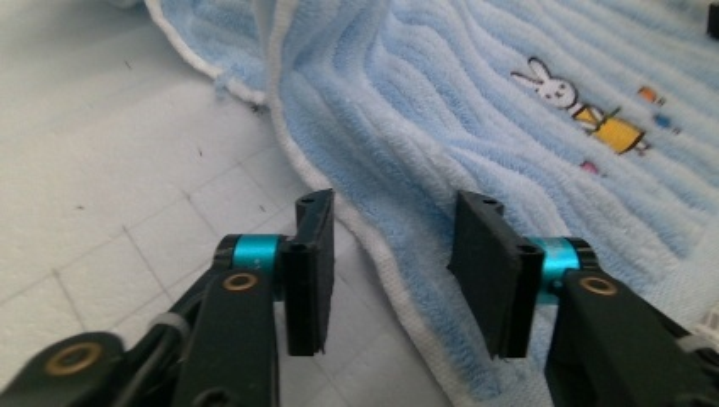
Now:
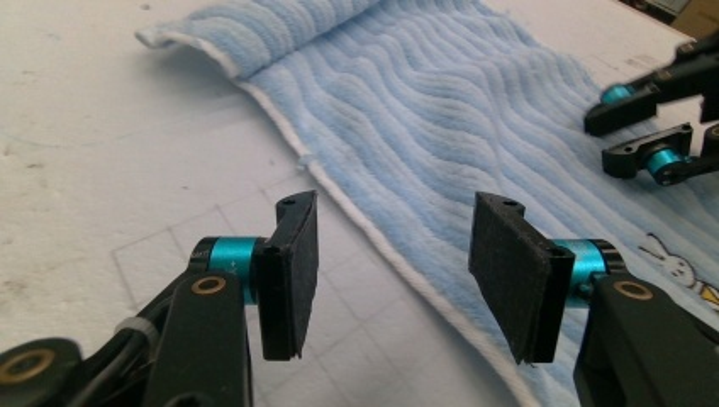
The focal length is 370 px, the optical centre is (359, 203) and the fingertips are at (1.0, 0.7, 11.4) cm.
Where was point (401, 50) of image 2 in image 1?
out of view
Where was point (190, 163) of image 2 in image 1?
[89, 169]
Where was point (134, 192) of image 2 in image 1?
[8, 224]
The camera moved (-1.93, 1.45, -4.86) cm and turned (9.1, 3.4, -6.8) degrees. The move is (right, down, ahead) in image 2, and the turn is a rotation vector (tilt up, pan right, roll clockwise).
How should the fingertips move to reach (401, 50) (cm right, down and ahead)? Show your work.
In image 1: out of view, so can't triangulate
Depth ≈ 24.4 cm
Right of the camera = (x − centre x) × depth ÷ focal length = (401 − 359) × 24.4 ÷ 370 = 2.8 cm
Down from the camera = (y − centre y) × depth ÷ focal length = (50 − 203) × 24.4 ÷ 370 = -10.1 cm
Offset = (right, down, depth) − fingertips = (2.8, -10.1, 24.4) − (1.0, 0.7, 11.4) = (1.8, -10.8, 13.0) cm
Between the fingers? no
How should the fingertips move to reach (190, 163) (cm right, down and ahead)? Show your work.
In image 1: (89, 169)
Lens distortion: small
Corrected for the turn = (89, 169) rotated by (-9.1, -3.4, 6.8) degrees = (59, 193)
Shift in x = 59 − 190 = -131 px
Pixels from centre = 59 − 359 = -300 px
Depth = (focal length × move right − pixels from centre × move ahead) ÷ shift = (370 × (-1.93) − (-300) × (-4.86)) ÷ (-131) = (-714.1 − 1458) ÷ (-131) = -2172.1 ÷ (-131) = 16.6 cm
Right of the camera = (x − centre x) × depth ÷ focal length = (190 − 359) × 16.6 ÷ 370 = -7.6 cm
Down from the camera = (y − centre y) × depth ÷ focal length = (163 − 203) × 16.6 ÷ 370 = -1.8 cm
Offset = (right, down, depth) − fingertips = (-7.6, -1.8, 16.6) − (1.0, 0.7, 11.4) = (-8.6, -2.5, 5.2) cm
Between the fingers? no
